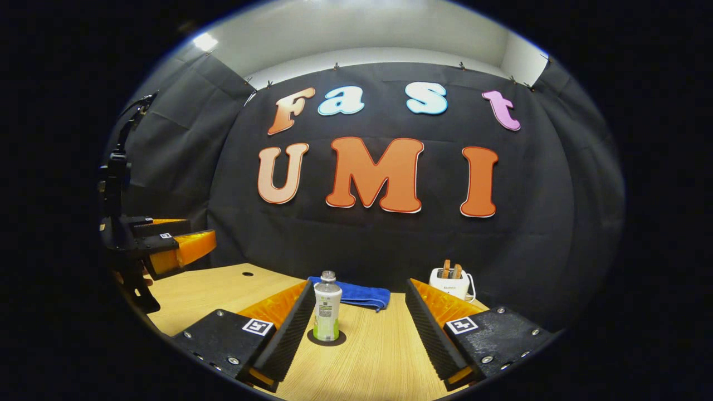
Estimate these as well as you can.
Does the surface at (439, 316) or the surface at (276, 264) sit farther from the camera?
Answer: surface at (276, 264)
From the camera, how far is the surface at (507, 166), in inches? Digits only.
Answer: 18.6
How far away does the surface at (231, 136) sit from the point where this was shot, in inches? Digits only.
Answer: 31.0
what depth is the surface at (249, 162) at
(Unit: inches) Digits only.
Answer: 29.3
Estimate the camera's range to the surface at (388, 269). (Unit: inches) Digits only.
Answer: 22.9
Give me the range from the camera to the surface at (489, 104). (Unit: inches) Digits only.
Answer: 19.3
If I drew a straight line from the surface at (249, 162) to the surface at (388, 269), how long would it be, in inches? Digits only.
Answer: 32.9
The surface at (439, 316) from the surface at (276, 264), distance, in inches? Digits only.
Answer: 30.4
